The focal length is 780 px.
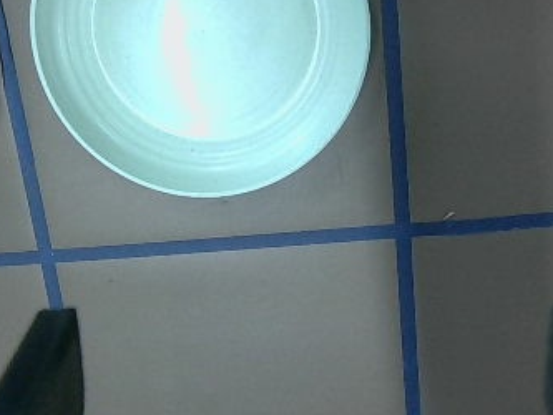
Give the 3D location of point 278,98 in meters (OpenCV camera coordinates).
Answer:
(0.001, -0.066, 0.468)

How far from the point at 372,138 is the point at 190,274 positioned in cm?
15.2

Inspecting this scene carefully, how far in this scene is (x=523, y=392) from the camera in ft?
1.782

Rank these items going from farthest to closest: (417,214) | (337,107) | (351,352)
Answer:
(351,352)
(417,214)
(337,107)

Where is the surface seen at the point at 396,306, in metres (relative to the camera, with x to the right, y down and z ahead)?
(0.079, 0.065, 0.524)

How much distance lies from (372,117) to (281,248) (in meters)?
0.106

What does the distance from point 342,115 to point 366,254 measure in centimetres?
10.3

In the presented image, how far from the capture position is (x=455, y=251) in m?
0.507

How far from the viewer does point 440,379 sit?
1.781 ft

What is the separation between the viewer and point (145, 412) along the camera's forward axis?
0.567m

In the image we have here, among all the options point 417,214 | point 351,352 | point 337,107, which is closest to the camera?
point 337,107

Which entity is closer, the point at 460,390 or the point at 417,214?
the point at 417,214

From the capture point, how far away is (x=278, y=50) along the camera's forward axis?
457 mm

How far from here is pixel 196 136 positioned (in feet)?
1.573

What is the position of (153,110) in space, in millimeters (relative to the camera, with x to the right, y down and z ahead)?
(-76, -60, 475)

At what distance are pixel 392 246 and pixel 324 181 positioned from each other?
0.062 meters

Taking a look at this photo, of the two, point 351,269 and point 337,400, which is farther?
point 337,400

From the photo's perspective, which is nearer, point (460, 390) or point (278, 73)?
point (278, 73)

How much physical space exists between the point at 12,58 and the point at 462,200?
0.295 metres

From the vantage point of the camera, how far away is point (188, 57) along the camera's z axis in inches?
18.20

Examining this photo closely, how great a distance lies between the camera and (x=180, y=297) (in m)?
0.531

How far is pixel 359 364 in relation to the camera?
54.2 cm

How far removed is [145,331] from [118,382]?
4.7 centimetres
